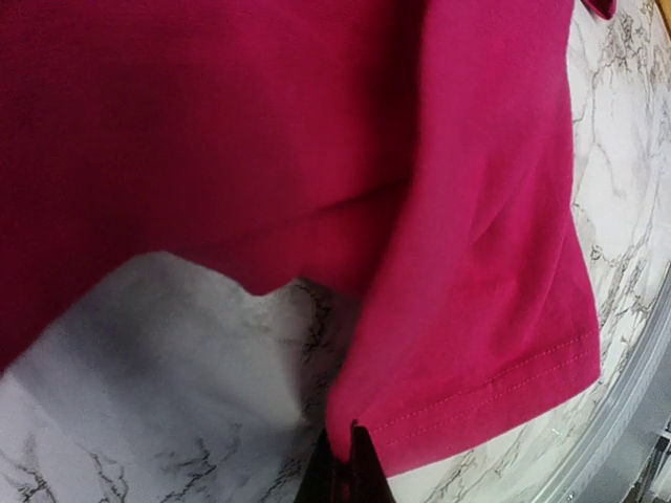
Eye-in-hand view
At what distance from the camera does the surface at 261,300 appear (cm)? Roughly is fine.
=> Approximately 8 cm.
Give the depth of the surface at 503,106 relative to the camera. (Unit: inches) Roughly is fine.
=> Approximately 4 in.
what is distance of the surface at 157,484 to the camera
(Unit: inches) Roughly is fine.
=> Approximately 3 in.
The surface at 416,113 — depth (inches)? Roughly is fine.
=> Approximately 3 in.
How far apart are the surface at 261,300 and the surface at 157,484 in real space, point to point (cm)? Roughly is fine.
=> Approximately 6 cm.
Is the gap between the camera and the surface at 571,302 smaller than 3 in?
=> No.
